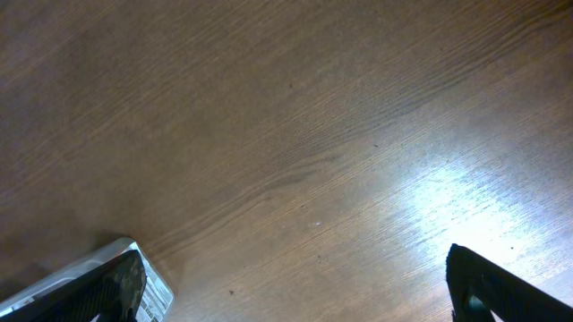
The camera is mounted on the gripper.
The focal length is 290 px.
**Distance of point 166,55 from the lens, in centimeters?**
32.4 centimeters

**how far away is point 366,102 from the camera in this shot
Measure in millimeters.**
329 millimeters

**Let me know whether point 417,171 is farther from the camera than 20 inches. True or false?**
false

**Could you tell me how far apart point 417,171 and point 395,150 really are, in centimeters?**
3.8 centimeters

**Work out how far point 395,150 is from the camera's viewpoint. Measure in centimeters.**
34.0 centimeters

